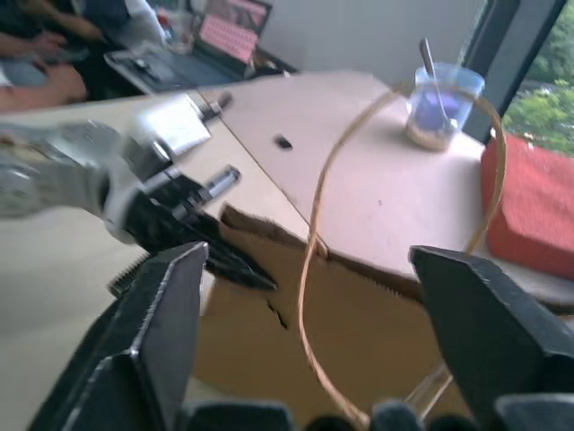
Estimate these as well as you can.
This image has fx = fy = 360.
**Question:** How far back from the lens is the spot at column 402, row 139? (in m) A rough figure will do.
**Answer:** Approximately 0.61 m.

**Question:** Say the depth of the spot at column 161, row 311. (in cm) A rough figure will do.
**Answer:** The camera is 7 cm from the spot at column 161, row 311.

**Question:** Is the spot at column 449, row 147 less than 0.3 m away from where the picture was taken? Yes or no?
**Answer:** No

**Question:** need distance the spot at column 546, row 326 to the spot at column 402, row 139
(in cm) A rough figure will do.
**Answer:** ~59 cm

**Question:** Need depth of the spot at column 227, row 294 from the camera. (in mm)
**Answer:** Its depth is about 225 mm.

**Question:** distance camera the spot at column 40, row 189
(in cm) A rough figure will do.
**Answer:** Maybe 25 cm.

